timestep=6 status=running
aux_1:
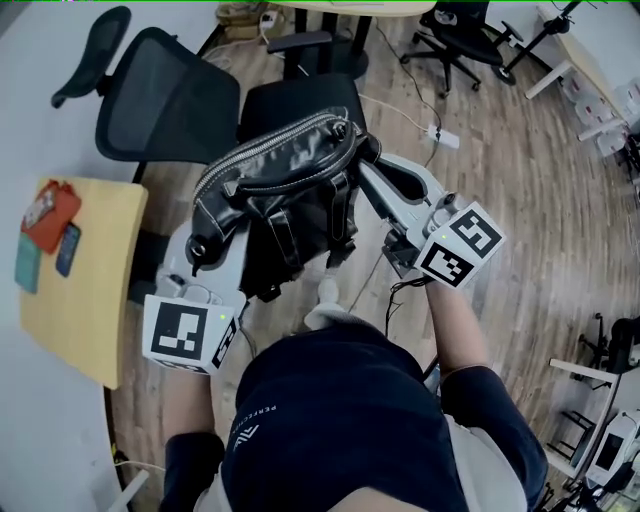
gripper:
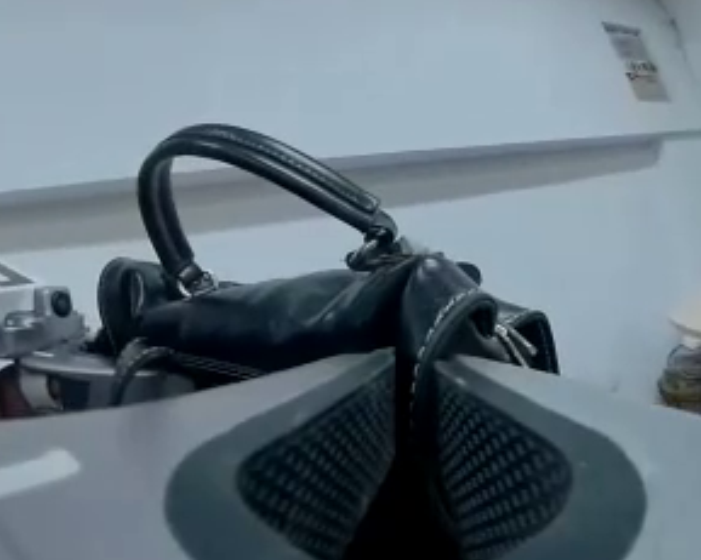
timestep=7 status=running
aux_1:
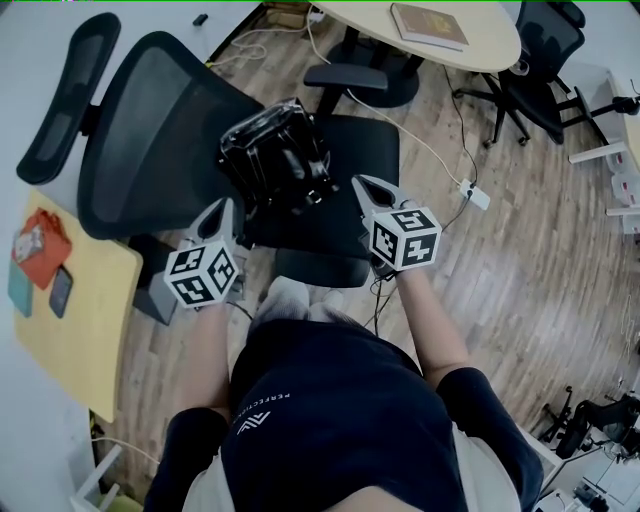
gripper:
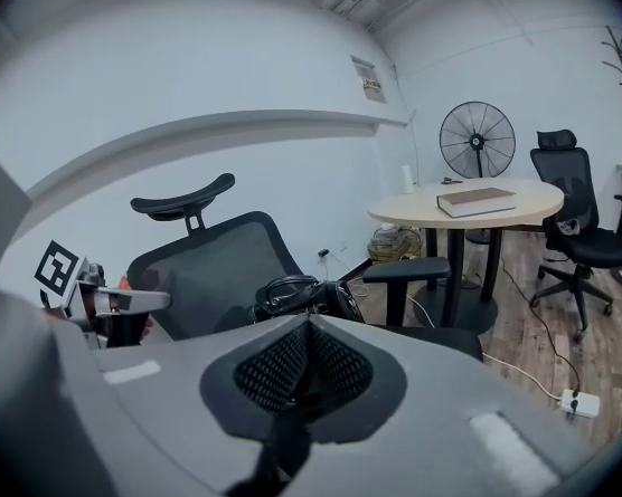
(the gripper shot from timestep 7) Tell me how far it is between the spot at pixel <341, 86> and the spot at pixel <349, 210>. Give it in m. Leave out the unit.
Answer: 1.10
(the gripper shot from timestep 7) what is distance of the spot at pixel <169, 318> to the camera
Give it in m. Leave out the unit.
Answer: 0.36
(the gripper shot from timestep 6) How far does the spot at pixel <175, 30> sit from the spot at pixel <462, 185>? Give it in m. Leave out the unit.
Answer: 1.21
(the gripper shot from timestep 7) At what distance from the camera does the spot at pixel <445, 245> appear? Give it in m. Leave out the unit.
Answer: 1.60
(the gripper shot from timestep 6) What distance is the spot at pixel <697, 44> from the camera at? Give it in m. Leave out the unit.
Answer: 1.41
